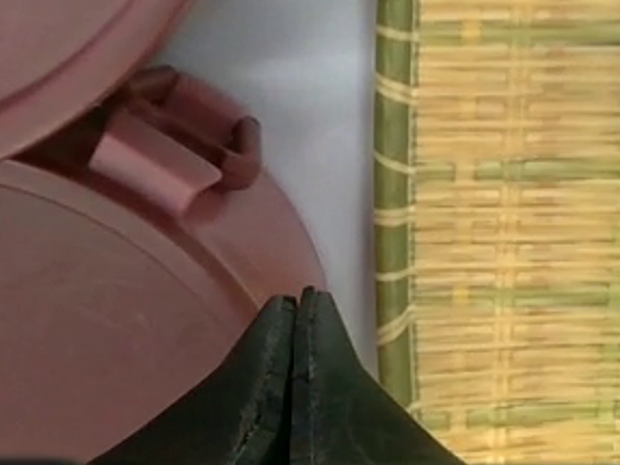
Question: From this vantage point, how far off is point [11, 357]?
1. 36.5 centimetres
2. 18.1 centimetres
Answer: 2

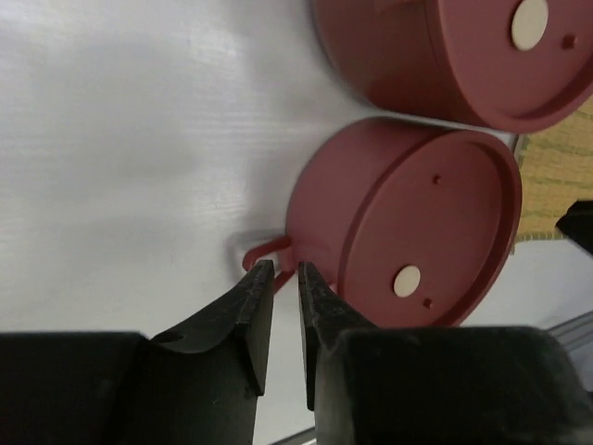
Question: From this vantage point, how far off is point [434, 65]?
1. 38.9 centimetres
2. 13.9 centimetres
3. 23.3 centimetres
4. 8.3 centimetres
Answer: 2

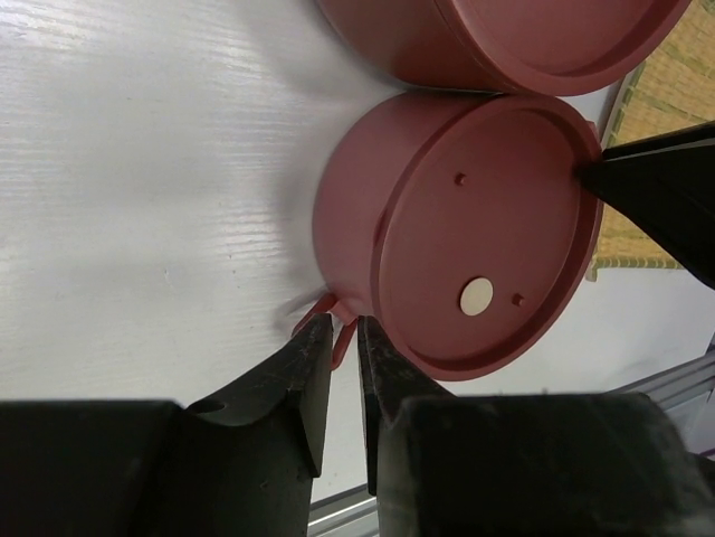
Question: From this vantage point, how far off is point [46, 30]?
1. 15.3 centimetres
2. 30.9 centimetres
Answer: 1

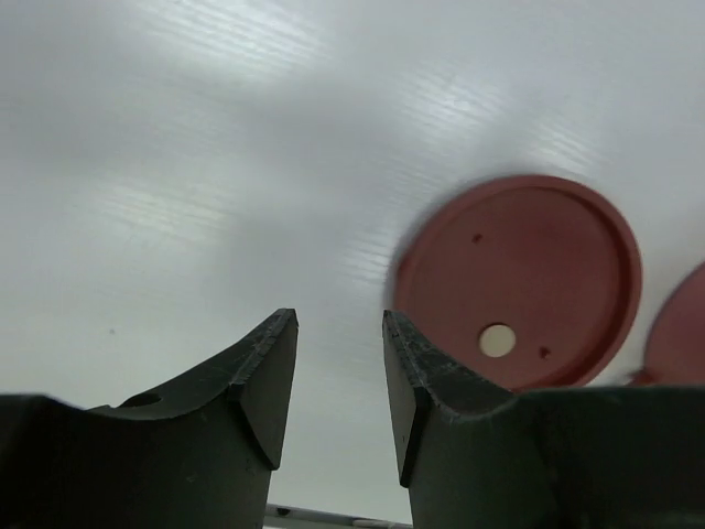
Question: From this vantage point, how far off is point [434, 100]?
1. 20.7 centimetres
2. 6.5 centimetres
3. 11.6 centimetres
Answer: 1

